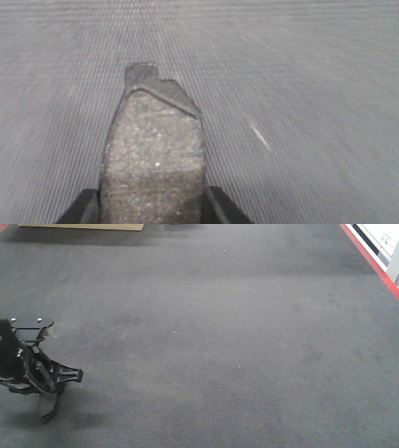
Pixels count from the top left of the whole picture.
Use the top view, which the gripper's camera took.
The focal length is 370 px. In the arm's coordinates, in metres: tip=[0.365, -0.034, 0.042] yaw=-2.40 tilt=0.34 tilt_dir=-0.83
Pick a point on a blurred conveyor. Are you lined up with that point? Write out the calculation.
Blurred conveyor: at (13, 71)
Spot straight below the gripper: (153, 213)
Error right in the image: about -0.058 m
Error up in the image: about 0.049 m
Image right, in the arm's axes = (cos(yaw), sin(yaw)) = (cos(-2.40), sin(-2.40)) = (-0.737, -0.675)
Image up, in the arm's axes = (-sin(yaw), cos(yaw)) = (0.675, -0.737)
Move = error right * image right + error up * image up = -0.058 * (-0.737, -0.675) + 0.049 * (0.675, -0.737) = (0.076, 0.003) m
Target = tip + move = (0.365, -0.034) + (0.076, 0.003) = (0.441, -0.031) m
Distance to move = sqrt(0.076^2 + 0.003^2) = 0.076 m
Lined up (within 0.02 m)? 0.076 >= 0.02, so no
